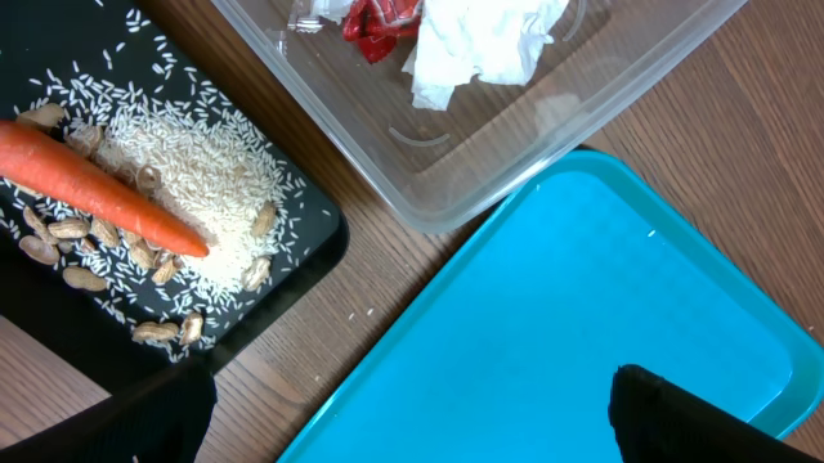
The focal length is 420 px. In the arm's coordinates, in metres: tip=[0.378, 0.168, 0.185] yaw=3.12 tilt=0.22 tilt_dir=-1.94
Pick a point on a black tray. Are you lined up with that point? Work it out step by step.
Black tray: at (81, 27)
Spot straight below the gripper: (390, 213)
Gap right in the picture ≈ -0.175 m
Gap up in the picture ≈ 0.110 m
Picture right, in the arm's axes = (cos(yaw), sin(yaw)) = (cos(3.12), sin(3.12)) = (-1.000, 0.022)
Picture up, in the arm's axes = (-sin(yaw), cos(yaw)) = (-0.022, -1.000)
Move = gap right × picture right + gap up × picture up = -0.175 × (-1.000, 0.022) + 0.110 × (-0.022, -1.000) = (0.173, -0.114) m
Goal = tip + move = (0.378, 0.168) + (0.173, -0.114) = (0.551, 0.054) m
Length of the move = √(0.173² + (-0.114)²) = 0.207 m
Lined up (within 0.02 m)? 0.207 ≥ 0.02, so no
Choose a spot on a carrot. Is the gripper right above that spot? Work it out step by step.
Carrot: at (41, 165)
Spot straight below the gripper: (390, 213)
Gap right in the picture ≈ -0.191 m
Gap up in the picture ≈ 0.035 m
Picture right, in the arm's axes = (cos(yaw), sin(yaw)) = (cos(3.12), sin(3.12)) = (-1.000, 0.022)
Picture up, in the arm's axes = (-sin(yaw), cos(yaw)) = (-0.022, -1.000)
Move = gap right × picture right + gap up × picture up = -0.191 × (-1.000, 0.022) + 0.035 × (-0.022, -1.000) = (0.190, -0.039) m
Goal = tip + move = (0.378, 0.168) + (0.190, -0.039) = (0.568, 0.129) m
Length of the move = √(0.190² + (-0.039)²) = 0.194 m
Lined up (within 0.02 m)? 0.194 ≥ 0.02, so no
